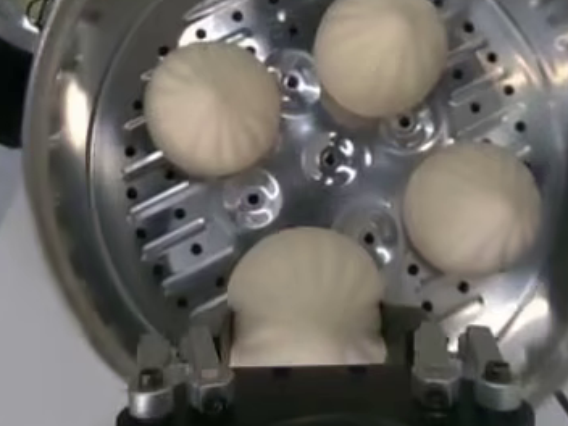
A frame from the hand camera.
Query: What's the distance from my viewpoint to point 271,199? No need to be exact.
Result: 314 millimetres.
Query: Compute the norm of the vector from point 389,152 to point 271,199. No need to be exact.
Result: 76 millimetres.
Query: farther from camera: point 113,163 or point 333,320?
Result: Point 113,163.
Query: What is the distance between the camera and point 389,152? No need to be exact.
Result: 317 millimetres.
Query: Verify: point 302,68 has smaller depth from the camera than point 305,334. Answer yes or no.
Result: No.
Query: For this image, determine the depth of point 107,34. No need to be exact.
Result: 297 millimetres.
